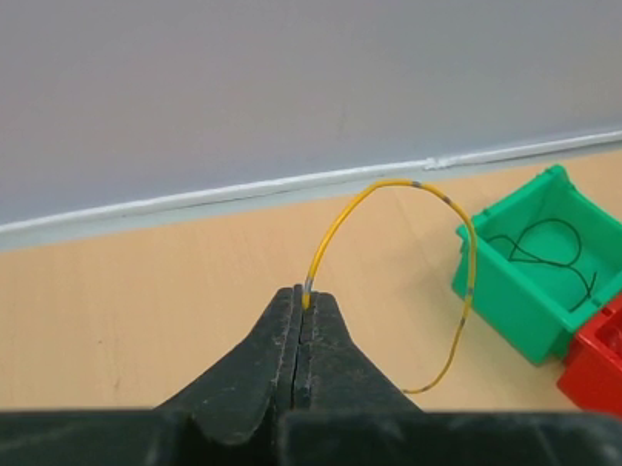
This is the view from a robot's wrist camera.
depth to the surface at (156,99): 50.8 cm
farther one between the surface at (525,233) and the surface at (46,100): the surface at (525,233)
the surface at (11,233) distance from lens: 55.7 cm
